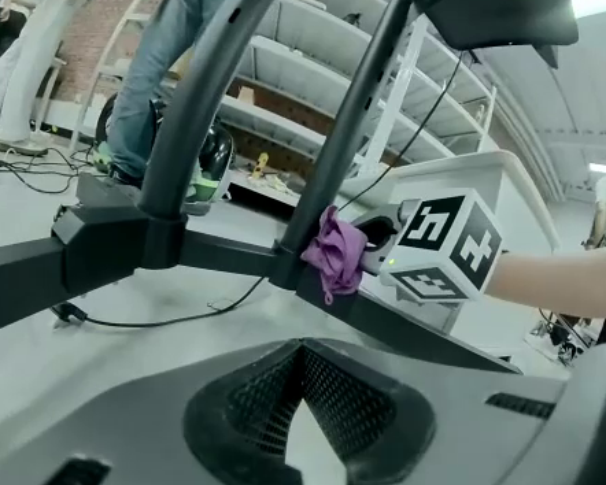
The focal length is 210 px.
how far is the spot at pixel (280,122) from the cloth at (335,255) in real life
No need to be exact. 1149 millimeters
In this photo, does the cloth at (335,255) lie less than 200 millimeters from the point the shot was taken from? no
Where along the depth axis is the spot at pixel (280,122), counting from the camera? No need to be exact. 1120 millimeters
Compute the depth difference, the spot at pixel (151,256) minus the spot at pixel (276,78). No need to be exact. -1179 millimeters
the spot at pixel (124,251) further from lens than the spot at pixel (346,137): no
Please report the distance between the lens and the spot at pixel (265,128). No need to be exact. 1467 millimeters
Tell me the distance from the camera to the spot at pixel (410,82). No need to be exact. 1301 millimeters
